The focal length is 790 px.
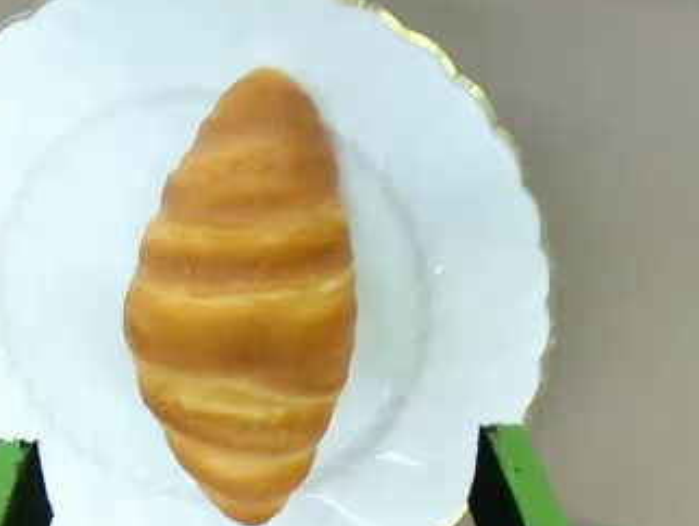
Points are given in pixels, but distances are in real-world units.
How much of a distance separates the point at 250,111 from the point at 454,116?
5.9 centimetres

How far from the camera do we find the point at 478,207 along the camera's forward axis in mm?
233

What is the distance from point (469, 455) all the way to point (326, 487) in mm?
50

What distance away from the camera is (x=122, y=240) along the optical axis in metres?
0.240

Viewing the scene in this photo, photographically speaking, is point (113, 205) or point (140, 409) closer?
point (113, 205)

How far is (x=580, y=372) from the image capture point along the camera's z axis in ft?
0.871

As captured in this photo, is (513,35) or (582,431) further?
(582,431)

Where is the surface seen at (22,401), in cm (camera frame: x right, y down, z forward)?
(-11.4, 5.0, 25.6)

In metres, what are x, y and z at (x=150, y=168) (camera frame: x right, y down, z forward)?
(-0.060, -0.029, 0.233)

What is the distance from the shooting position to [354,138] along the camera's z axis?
0.228m

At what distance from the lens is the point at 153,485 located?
0.266 meters

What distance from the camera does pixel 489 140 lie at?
226 millimetres

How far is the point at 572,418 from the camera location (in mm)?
271

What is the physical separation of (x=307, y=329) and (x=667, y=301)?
13.0cm

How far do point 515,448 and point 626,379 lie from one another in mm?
145

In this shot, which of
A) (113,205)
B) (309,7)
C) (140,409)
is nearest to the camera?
(309,7)

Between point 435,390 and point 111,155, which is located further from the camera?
point 435,390

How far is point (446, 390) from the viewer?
251mm

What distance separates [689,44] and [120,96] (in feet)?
0.596

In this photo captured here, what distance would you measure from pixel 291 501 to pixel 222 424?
59mm

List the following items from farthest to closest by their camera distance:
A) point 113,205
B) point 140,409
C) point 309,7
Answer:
point 140,409 > point 113,205 > point 309,7

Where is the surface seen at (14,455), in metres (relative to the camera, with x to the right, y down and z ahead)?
(-0.061, 0.036, 0.132)

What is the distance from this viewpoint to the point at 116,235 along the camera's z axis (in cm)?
23.9
